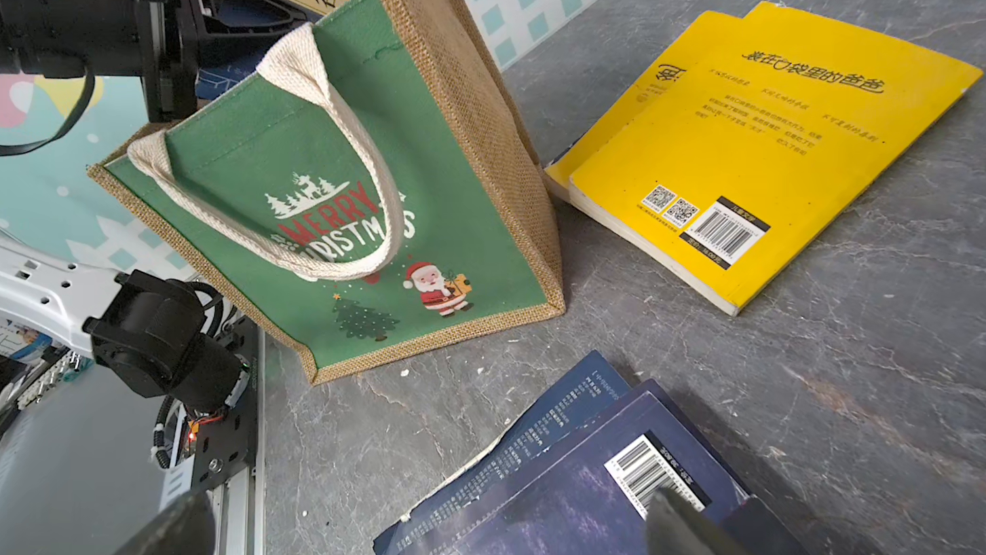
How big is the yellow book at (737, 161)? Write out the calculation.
True size ≈ 21.3 cm
Opposite edges: (645, 251), (872, 31)
Size in the image = √((872 − 645)² + (251 − 31)²) = 316 px
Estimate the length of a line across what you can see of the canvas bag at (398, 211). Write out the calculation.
True size ≈ 24.4 cm
Opposite edges: (267, 55), (499, 330)
Size in the image = √((499 − 267)² + (330 − 55)²) = 360 px
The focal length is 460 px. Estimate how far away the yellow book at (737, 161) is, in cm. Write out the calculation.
Depth = focal length × true size ÷ size in the image = 460 × 21.3 ÷ 316 = 31.0 cm
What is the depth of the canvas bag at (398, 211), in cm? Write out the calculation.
Depth = focal length × true size ÷ size in the image = 460 × 24.4 ÷ 360 = 31.2 cm
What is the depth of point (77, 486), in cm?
53.5
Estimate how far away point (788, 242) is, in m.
0.275
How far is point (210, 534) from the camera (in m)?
0.098
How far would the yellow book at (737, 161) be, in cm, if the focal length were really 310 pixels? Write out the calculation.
Depth = focal length × true size ÷ size in the image = 310 × 21.3 ÷ 316 = 20.9 cm
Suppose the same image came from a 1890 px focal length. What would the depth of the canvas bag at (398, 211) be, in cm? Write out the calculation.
Depth = focal length × true size ÷ size in the image = 1890 × 24.4 ÷ 360 = 128.1 cm
